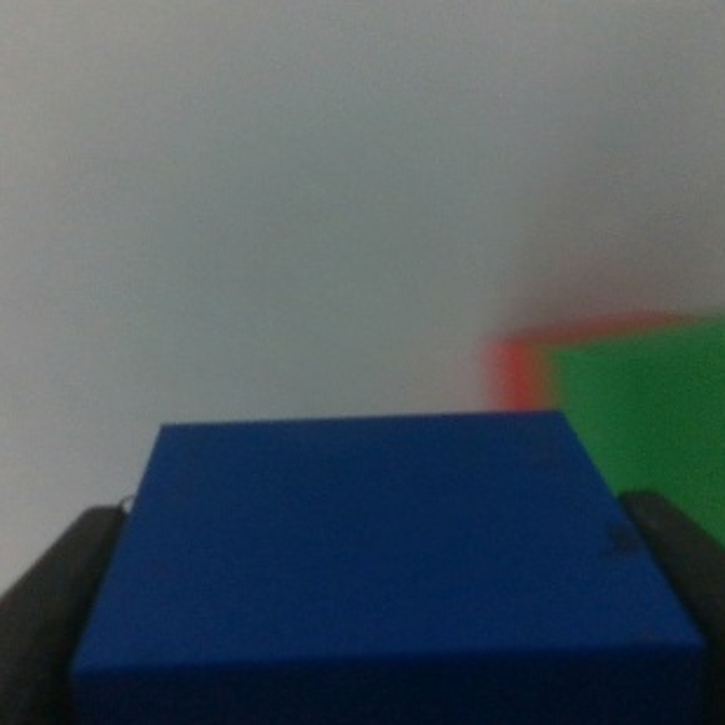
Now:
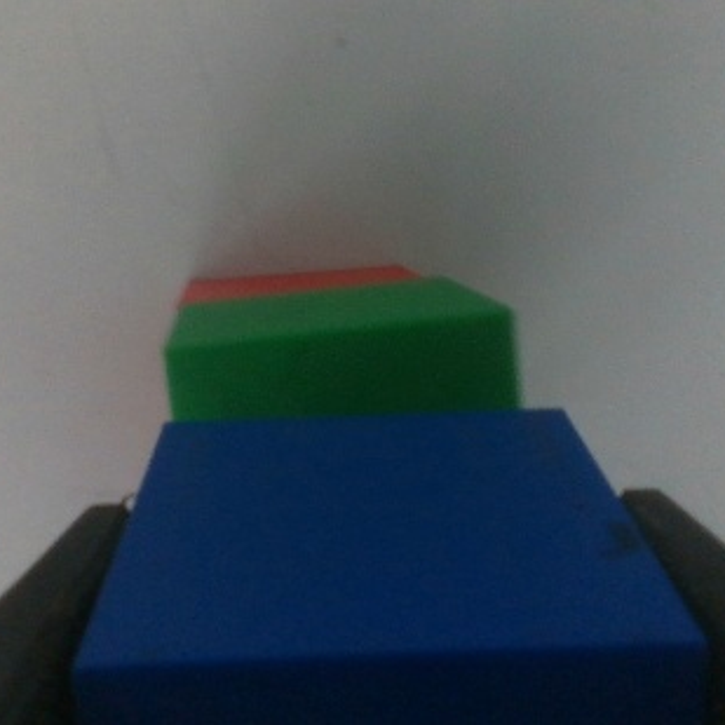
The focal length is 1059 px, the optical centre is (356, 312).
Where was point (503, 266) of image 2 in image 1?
out of view
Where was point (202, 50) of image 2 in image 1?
[479, 151]
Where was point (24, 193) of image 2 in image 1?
[350, 275]
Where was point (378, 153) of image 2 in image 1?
[622, 217]
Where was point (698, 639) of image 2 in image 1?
on the gripper
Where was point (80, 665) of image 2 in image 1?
on the gripper
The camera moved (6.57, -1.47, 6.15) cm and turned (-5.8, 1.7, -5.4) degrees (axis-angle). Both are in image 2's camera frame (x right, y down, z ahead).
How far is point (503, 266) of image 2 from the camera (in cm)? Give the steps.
Same point in image 1: out of view, so can't triangulate
Estimated depth: about 24.6 cm
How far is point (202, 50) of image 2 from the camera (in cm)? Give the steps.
Same point in image 1: (479, 151)
Lens distortion: small
Without the rotation = (479, 151) rotated by (5.8, -1.7, 5.4) degrees = (469, 51)
Shift in x = 469 - 202 = 267 px
Pixels from centre = 469 - 356 = 113 px
Depth = (focal length * move right - pixels from centre * move ahead) / shift = (1059 * 6.57 - 113 * 6.15) / 267 = (6957.63 - 694.95) / 267 = 6262.68 / 267 = 23.5 cm
